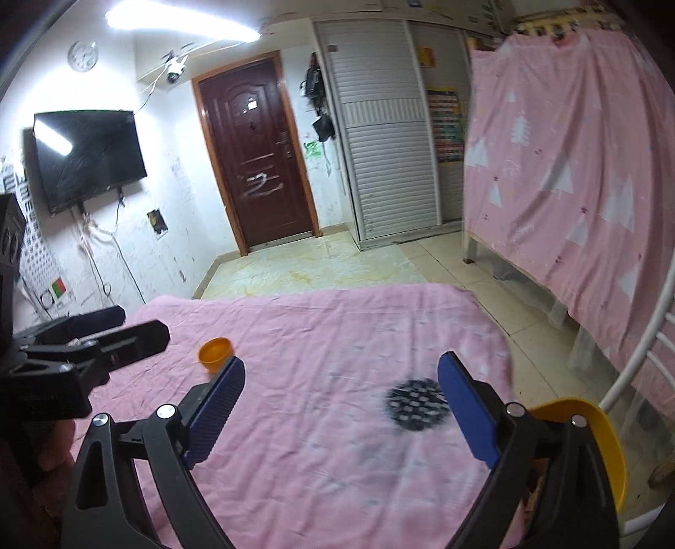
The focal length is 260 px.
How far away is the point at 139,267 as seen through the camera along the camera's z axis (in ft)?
4.20

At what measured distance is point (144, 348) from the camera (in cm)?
10.3

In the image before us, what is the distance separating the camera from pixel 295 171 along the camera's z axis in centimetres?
235.2

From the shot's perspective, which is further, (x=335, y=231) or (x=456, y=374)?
(x=335, y=231)

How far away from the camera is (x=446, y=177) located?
1978 mm

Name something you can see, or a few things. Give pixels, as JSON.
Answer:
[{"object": "yellow trash bin", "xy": [608, 448]}, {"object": "wall TV", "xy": [87, 156]}]

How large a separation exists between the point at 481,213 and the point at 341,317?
1.49 metres

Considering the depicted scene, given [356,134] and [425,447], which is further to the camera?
[356,134]

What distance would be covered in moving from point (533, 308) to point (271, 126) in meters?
2.59

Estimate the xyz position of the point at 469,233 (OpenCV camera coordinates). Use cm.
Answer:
(88.2, -36.8, 156.6)

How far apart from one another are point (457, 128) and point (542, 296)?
5.091 ft

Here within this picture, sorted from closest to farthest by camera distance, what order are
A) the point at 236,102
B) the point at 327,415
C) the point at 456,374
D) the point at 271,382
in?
the point at 456,374, the point at 327,415, the point at 271,382, the point at 236,102

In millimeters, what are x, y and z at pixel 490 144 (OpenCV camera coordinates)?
(868, -825, 1130)

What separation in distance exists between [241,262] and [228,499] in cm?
258.7

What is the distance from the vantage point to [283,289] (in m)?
1.89

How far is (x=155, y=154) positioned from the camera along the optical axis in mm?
1502

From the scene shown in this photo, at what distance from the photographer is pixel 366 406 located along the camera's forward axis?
18.8cm

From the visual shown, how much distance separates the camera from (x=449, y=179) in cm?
199.0
